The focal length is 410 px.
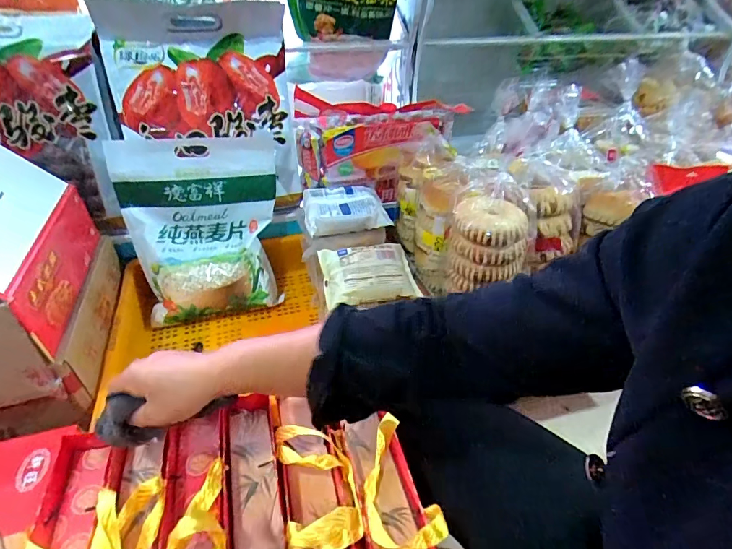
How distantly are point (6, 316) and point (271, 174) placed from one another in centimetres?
45.6

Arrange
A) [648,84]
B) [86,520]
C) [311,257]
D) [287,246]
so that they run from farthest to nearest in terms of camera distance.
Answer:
1. [648,84]
2. [287,246]
3. [311,257]
4. [86,520]

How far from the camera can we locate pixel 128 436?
0.420 meters

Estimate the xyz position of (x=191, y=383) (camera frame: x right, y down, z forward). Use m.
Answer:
(-0.161, 0.100, 0.379)

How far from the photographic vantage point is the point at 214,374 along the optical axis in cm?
37.9

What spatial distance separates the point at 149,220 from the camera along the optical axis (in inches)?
30.27

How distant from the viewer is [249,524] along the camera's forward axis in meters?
0.436

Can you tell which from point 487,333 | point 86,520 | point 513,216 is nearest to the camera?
point 487,333

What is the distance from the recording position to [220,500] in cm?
43.4

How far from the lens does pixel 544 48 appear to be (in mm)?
899

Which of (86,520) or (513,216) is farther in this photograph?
(513,216)

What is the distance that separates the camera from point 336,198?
81.1 centimetres

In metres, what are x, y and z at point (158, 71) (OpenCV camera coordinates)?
(-0.365, -0.358, 0.724)

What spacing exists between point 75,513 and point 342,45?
2.834 ft

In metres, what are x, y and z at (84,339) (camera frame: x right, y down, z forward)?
(-0.418, 0.097, 0.611)

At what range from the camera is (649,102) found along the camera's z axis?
0.981 meters

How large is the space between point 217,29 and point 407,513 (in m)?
0.836

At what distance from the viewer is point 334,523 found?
40.8 centimetres

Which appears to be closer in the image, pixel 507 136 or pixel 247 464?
pixel 247 464

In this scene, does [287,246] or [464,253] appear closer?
[464,253]

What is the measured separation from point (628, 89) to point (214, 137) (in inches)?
31.16

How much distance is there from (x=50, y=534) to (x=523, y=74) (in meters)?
1.144

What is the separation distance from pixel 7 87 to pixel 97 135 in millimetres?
136
